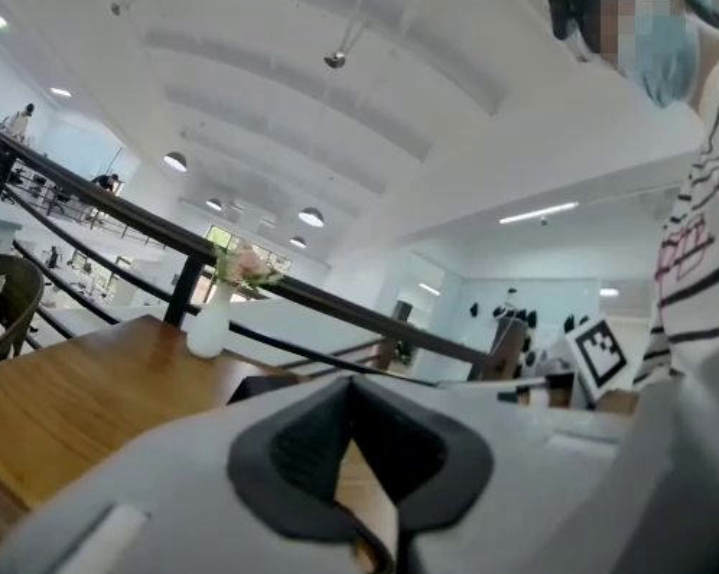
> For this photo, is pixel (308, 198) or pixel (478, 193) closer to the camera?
Pixel (478, 193).
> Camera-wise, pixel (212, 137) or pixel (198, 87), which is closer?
Pixel (198, 87).
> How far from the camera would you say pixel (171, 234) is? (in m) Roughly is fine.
0.6 m.
